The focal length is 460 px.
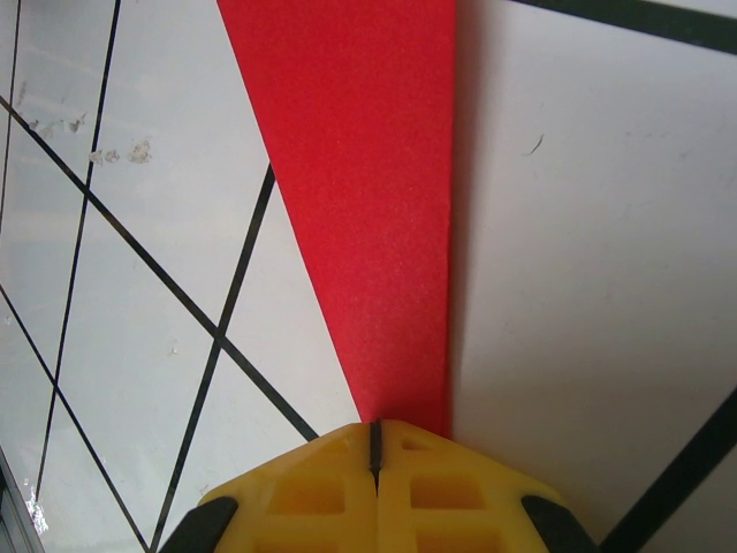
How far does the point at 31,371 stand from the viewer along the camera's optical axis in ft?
0.776

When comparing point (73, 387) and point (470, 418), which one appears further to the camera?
point (73, 387)

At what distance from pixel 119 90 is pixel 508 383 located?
0.161 metres

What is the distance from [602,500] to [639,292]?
0.109 feet

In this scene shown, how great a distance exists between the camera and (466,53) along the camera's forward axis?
79 mm

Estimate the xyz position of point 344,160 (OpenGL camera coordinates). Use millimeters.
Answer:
(-5, 25, -94)

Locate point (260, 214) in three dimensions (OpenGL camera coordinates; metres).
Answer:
(-0.027, 0.017, -0.116)

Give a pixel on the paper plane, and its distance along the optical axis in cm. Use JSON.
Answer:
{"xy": [369, 196], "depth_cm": 9.2}

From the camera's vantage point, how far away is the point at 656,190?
0.209ft

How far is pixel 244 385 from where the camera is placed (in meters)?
0.125

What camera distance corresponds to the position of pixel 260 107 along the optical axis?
108 millimetres

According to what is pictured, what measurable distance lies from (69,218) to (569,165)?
7.88 inches

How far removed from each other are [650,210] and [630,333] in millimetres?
18

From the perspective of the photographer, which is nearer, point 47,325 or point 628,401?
point 628,401

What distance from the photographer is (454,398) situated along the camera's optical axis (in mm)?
86

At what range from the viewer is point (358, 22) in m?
0.088

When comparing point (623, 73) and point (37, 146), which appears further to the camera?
point (37, 146)

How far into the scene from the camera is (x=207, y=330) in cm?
13.4
